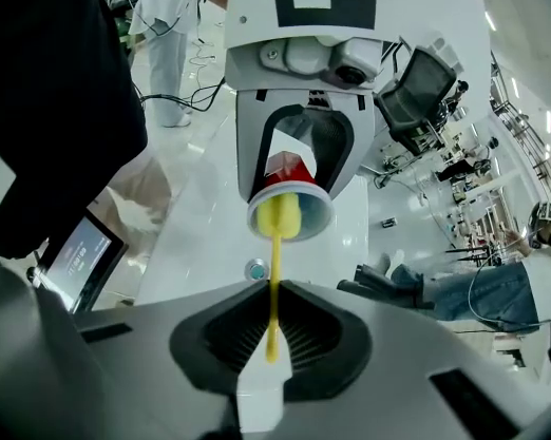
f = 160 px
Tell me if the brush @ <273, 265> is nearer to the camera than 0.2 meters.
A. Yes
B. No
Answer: A.
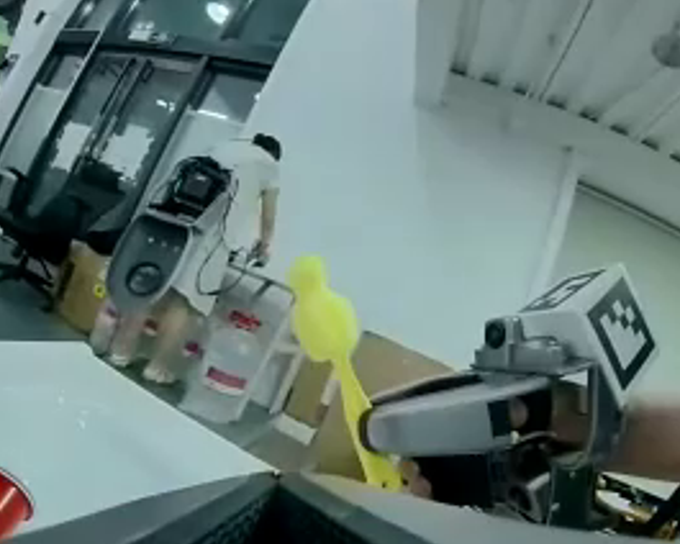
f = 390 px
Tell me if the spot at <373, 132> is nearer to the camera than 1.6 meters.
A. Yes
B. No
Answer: B.
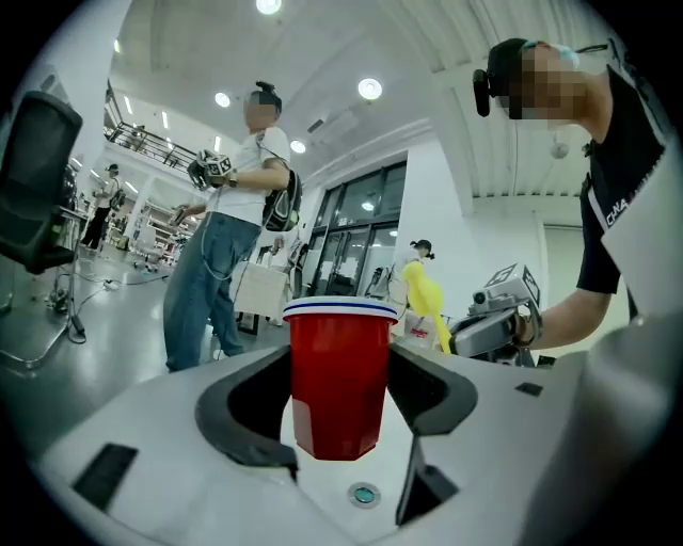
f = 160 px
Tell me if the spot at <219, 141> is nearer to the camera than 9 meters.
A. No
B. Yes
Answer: B.
